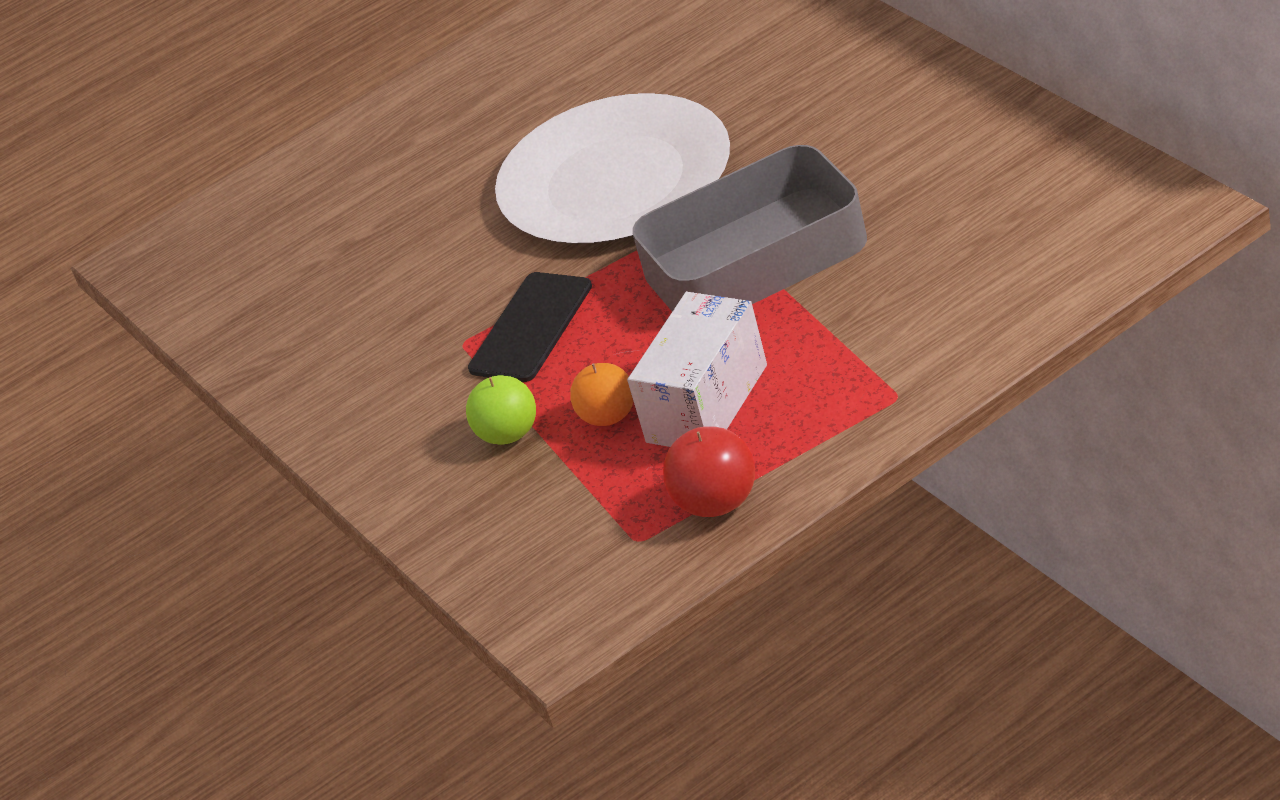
I want to know how far the plate located at [609, 166] is from the bin located at [753, 229].
I get 0.21 m.

From where this photo was taken, how far away is the phone located at [530, 326]?
Looks like 2.80 m.

What depth does the camera see pixel [842, 202] at?
Depth: 2.83 m.

what is distance of the plate located at [609, 166] to the camera
Close to 2.98 m.

